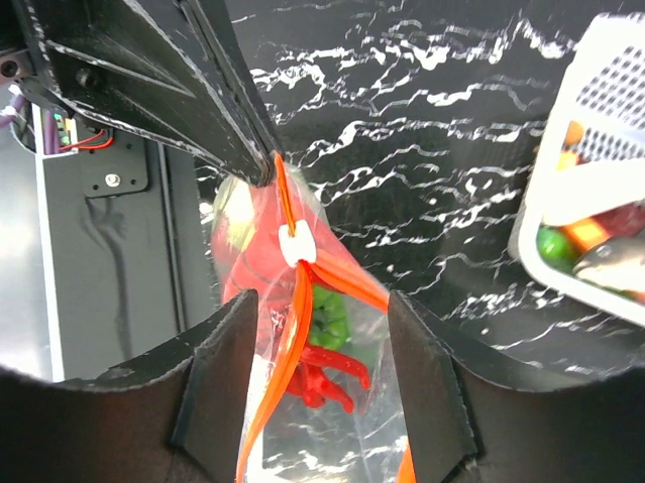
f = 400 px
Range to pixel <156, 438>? It's about 6.2 cm away.
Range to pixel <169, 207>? It's about 43.3 cm away.
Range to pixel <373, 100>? It's about 45.8 cm away.
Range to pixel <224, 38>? It's about 12.8 cm away.
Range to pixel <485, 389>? It's about 6.1 cm away.
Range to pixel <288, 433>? It's about 41.2 cm away.
